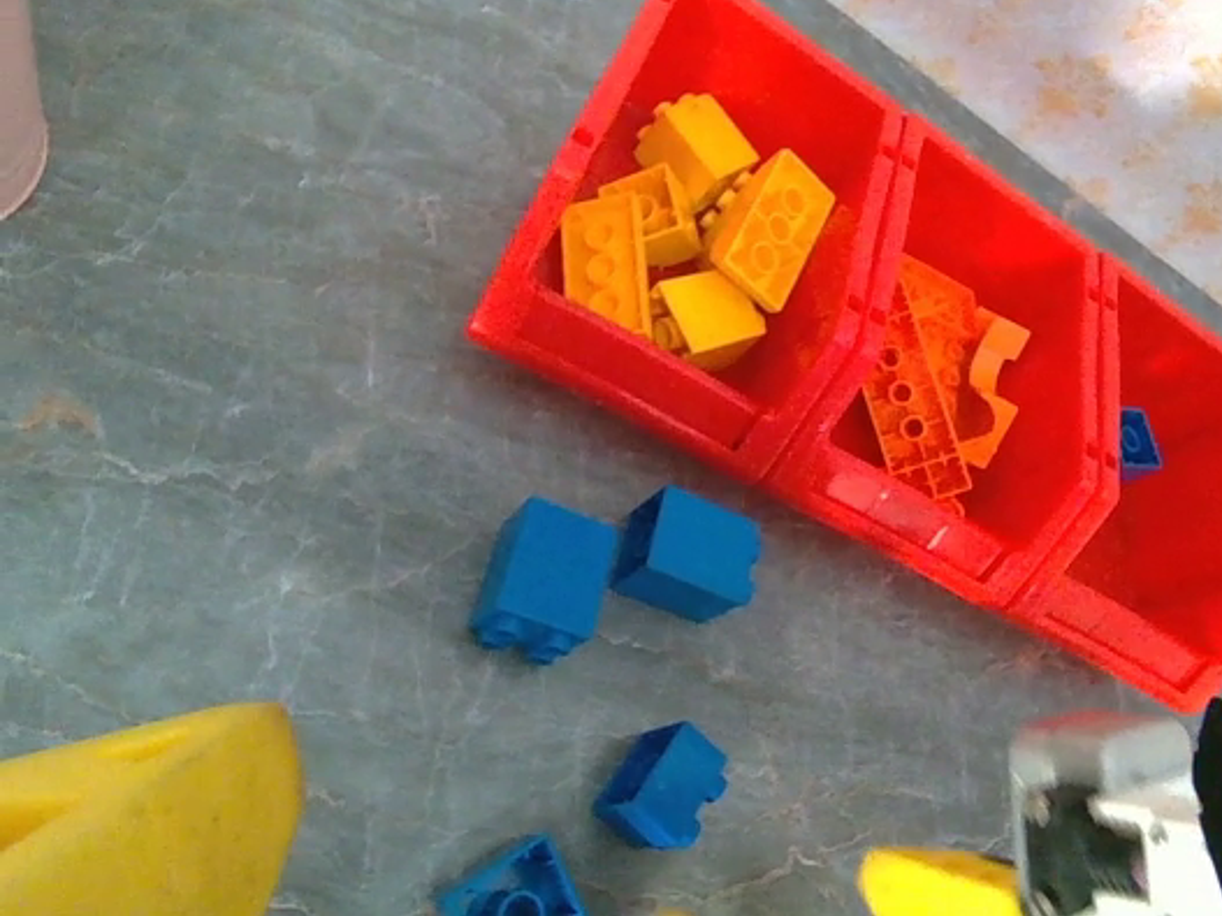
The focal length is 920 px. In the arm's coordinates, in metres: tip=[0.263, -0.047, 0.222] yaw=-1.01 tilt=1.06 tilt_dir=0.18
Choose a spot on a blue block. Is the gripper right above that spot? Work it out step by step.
Blue block: at (687, 555)
Spot straight below the gripper: (341, 841)
Gap right in the picture ≈ 0.090 m
Gap up in the picture ≈ 0.090 m
Picture right, in the arm's axes = (cos(yaw), sin(yaw)) = (cos(-1.01), sin(-1.01)) = (0.532, -0.847)
Picture up, in the arm's axes = (-sin(yaw), cos(yaw)) = (0.847, 0.532)
Move = gap right × picture right + gap up × picture up = 0.090 × (0.532, -0.847) + 0.090 × (0.847, 0.532) = (0.124, -0.028) m
New position = tip + move = (0.263, -0.047) + (0.124, -0.028) = (0.387, -0.075) m
Length of the move = √(0.124² + (-0.028)²) = 0.127 m
Lined up (within 0.02 m)? 0.127 ≥ 0.02, so no
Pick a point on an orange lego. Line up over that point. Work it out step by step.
Orange lego: at (766, 221)
Spot straight below the gripper: (341, 841)
Gap right in the picture ≈ 0.110 m
Gap up in the picture ≈ 0.225 m
Picture right, in the arm's axes = (cos(yaw), sin(yaw)) = (cos(-1.01), sin(-1.01)) = (0.532, -0.847)
Picture up, in the arm's axes = (-sin(yaw), cos(yaw)) = (0.847, 0.532)
Move = gap right × picture right + gap up × picture up = 0.110 × (0.532, -0.847) + 0.225 × (0.847, 0.532) = (0.249, 0.027) m
New position = tip + move = (0.263, -0.047) + (0.249, 0.027) = (0.512, -0.020) m
Length of the move = √(0.249² + 0.027²) = 0.250 m
Already lined up (within 0.02 m)? 0.250 ≥ 0.02, so no
